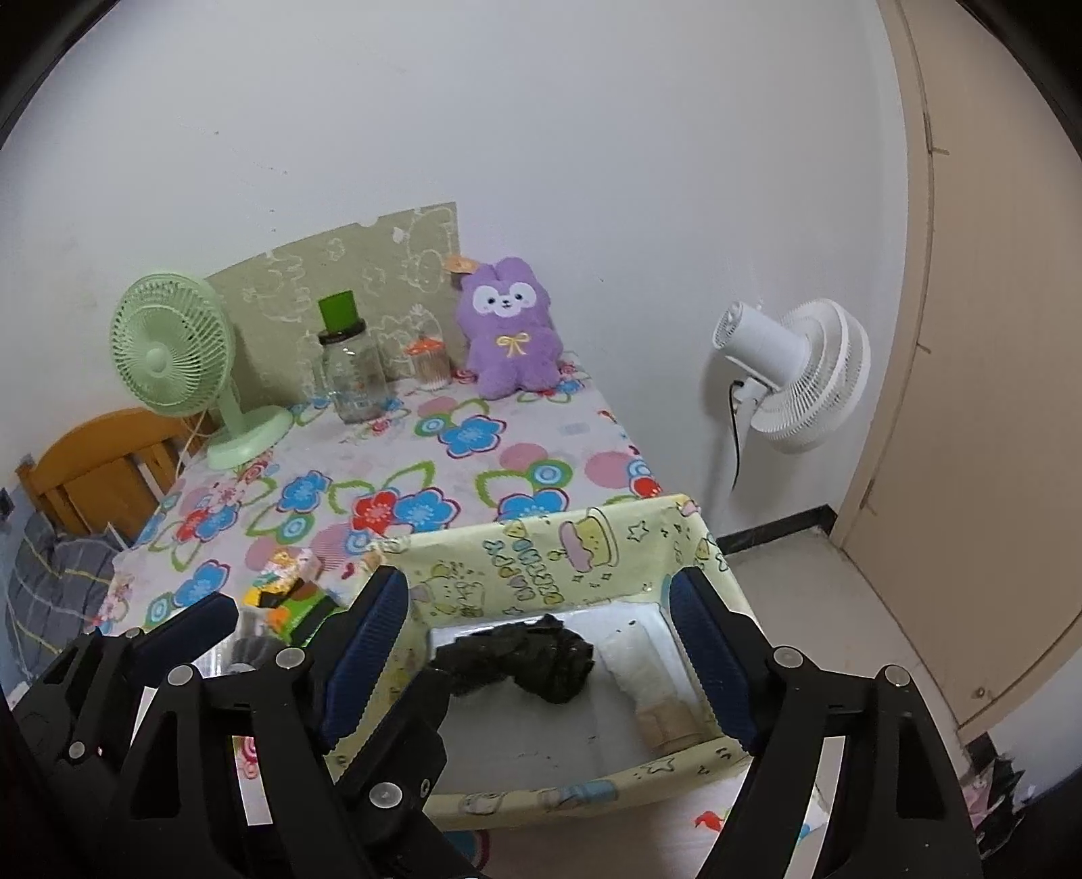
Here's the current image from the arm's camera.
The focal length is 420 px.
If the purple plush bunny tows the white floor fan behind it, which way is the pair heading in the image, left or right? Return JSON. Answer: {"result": "left"}
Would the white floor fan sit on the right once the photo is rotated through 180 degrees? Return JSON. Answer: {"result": "no"}
